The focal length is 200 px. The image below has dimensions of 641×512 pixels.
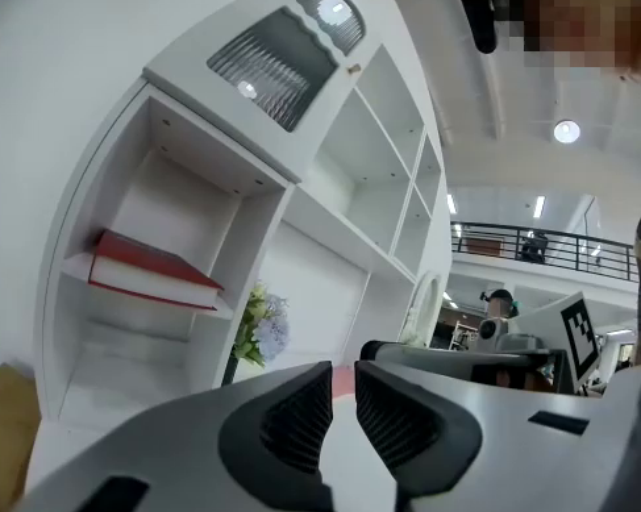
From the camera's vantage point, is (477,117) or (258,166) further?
(477,117)

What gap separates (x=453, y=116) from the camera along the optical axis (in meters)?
2.37

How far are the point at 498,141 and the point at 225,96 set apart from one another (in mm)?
3960

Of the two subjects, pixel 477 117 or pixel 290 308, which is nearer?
pixel 290 308

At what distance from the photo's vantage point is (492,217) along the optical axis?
11.688ft

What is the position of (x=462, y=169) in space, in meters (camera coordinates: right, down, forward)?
(2.754, -1.765, 3.199)

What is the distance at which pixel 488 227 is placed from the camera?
3580 millimetres

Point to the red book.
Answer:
[149, 274]

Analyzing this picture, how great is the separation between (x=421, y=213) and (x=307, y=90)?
27.95 inches

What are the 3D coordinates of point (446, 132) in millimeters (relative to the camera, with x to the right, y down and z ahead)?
(2100, -2162, 2715)

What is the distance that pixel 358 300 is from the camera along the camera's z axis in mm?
949

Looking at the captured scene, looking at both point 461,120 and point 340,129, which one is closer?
point 340,129

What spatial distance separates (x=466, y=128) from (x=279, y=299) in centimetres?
381.1

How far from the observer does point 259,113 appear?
271 mm

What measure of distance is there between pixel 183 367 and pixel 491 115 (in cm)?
397.7

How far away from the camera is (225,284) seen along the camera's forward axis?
0.37 m

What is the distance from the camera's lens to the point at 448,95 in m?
2.09

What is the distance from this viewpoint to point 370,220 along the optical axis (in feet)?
2.33
